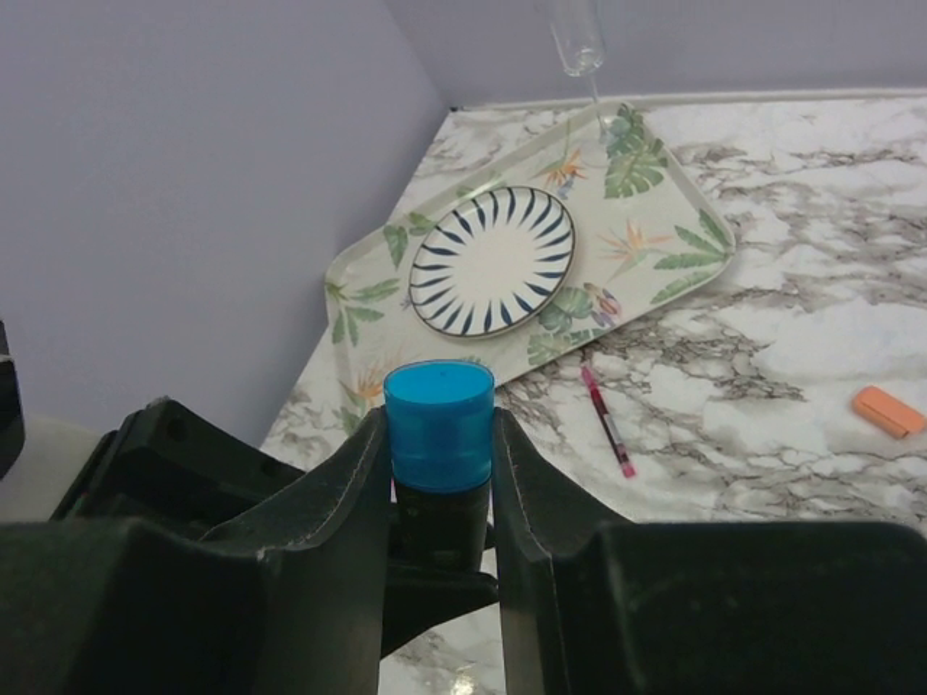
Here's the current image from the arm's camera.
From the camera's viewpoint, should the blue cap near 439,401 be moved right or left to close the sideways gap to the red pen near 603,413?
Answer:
right
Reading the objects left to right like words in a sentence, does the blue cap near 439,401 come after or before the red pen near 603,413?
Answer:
before
